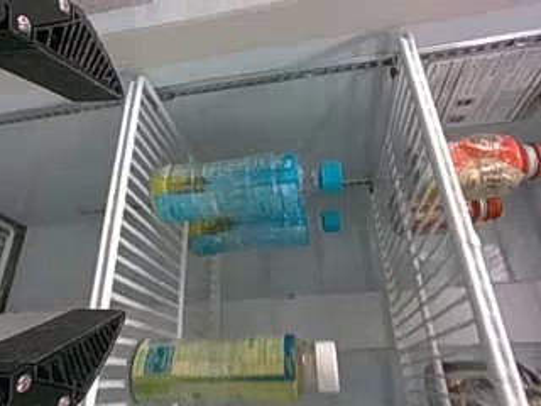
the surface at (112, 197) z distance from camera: 329 mm
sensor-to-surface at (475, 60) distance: 417 mm
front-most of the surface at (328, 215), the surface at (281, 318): the surface at (328, 215)
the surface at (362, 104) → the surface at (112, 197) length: 325 mm
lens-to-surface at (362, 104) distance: 477 mm
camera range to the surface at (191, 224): 495 mm
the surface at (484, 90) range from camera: 464 mm
